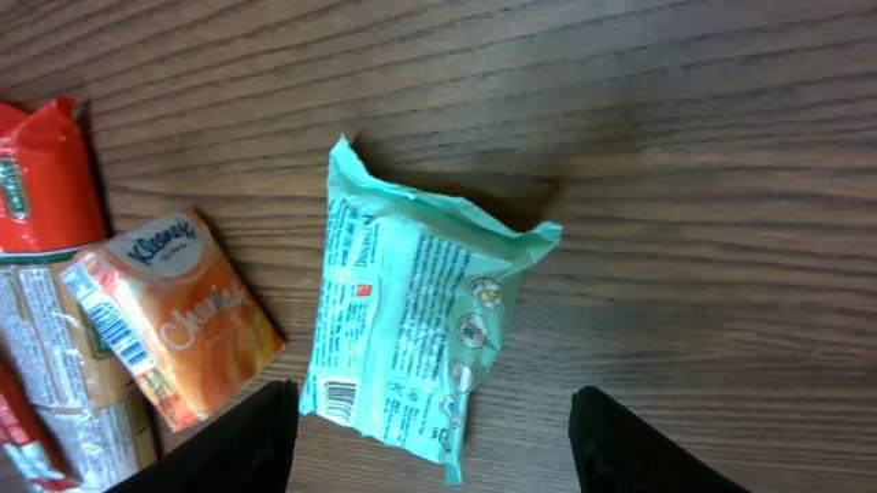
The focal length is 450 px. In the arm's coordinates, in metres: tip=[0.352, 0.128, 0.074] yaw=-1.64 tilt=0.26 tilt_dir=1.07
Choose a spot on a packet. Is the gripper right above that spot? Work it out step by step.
Packet: pixel (154, 282)
Where the gripper would land: (474, 299)
Offset right in the picture ≈ -0.114 m
Offset up in the picture ≈ -0.001 m
Picture right, in the arm's axes = (cos(yaw), sin(yaw)) = (cos(-1.64), sin(-1.64)) = (-0.069, -0.998)
Picture up, in the arm's axes = (-sin(yaw), cos(yaw)) = (0.998, -0.069)
Move = offset right × picture right + offset up × picture up = -0.114 × (-0.069, -0.998) + (-0.001) × (0.998, -0.069) = (0.007, 0.114) m
Target = tip + move = (0.352, 0.128) + (0.007, 0.114) = (0.359, 0.242) m
Distance to move = √(0.007² + 0.114²) = 0.114 m
Lined up (within 0.02 m)? 0.114 ≥ 0.02, so no
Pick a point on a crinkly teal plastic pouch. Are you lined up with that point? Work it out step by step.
Crinkly teal plastic pouch: pixel (425, 262)
Where the gripper would land: (474, 299)
Offset right in the picture ≈ -0.016 m
Offset up in the picture ≈ 0.012 m
Picture right, in the arm's axes = (cos(yaw), sin(yaw)) = (cos(-1.64), sin(-1.64)) = (-0.069, -0.998)
Picture up, in the arm's axes = (-sin(yaw), cos(yaw)) = (0.998, -0.069)
Move = offset right × picture right + offset up × picture up = -0.016 × (-0.069, -0.998) + 0.012 × (0.998, -0.069) = (0.013, 0.015) m
Target = tip + move = (0.352, 0.128) + (0.013, 0.015) = (0.365, 0.143) m
Distance to move = √(0.013² + 0.015²) = 0.01985 m
Lined up (within 0.02 m)? 0.01985 < 0.02, so yes
